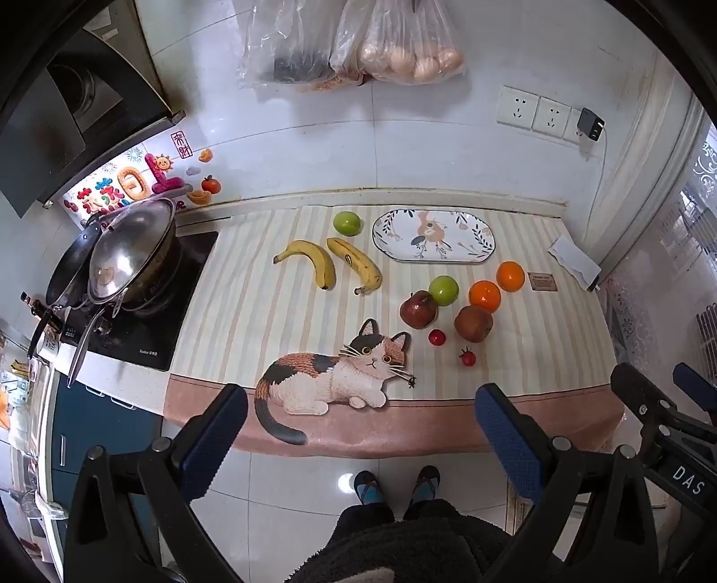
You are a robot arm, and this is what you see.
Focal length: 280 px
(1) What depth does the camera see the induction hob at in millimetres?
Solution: 534 mm
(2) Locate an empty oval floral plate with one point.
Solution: column 475, row 250
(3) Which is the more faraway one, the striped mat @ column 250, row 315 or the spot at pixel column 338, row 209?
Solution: The spot at pixel column 338, row 209
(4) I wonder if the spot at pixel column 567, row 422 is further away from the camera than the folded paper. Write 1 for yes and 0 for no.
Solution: 0
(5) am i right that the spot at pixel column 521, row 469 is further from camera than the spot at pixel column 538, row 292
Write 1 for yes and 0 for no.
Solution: 0
